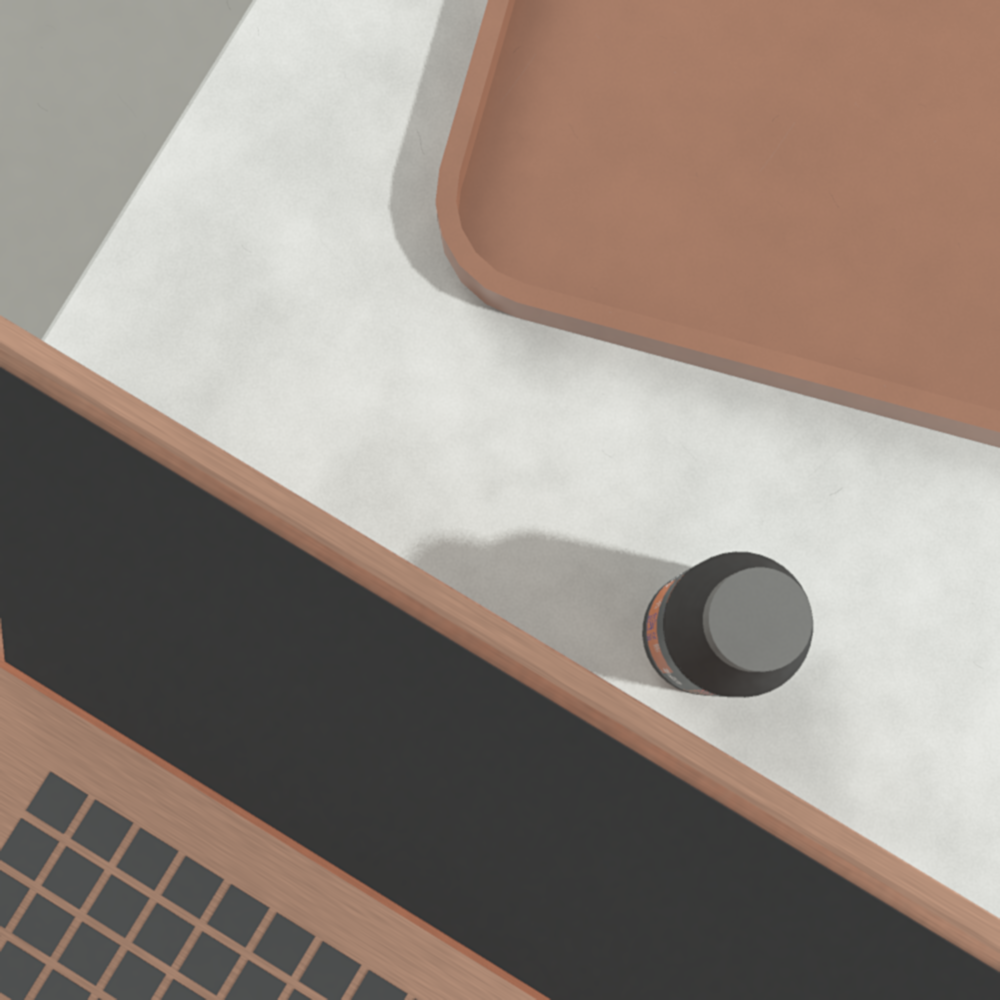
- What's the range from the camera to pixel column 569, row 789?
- Approximately 406 millimetres.
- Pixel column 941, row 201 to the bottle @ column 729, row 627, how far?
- Close to 228 millimetres.
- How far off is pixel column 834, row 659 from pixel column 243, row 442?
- Around 233 millimetres, point to point.
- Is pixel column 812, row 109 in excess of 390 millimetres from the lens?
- yes
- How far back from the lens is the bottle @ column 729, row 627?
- The bottle @ column 729, row 627 sits about 449 millimetres away.
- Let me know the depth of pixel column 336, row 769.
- It's roughly 474 millimetres from the lens.
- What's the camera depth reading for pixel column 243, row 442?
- It's roughly 579 millimetres from the lens.
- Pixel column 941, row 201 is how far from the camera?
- Pixel column 941, row 201 sits about 587 millimetres away.
